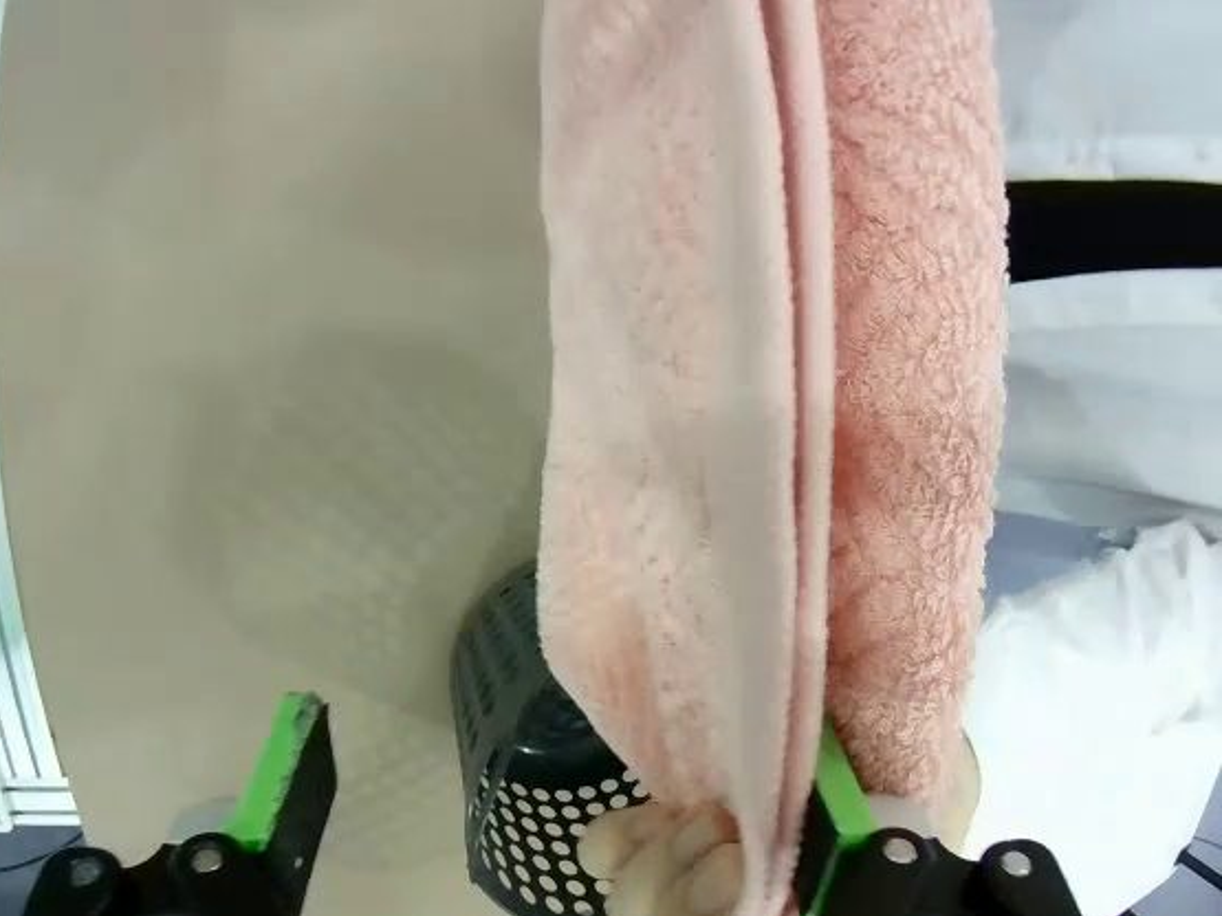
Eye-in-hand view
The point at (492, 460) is 0 cm above the table.
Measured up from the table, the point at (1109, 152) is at 30 cm.
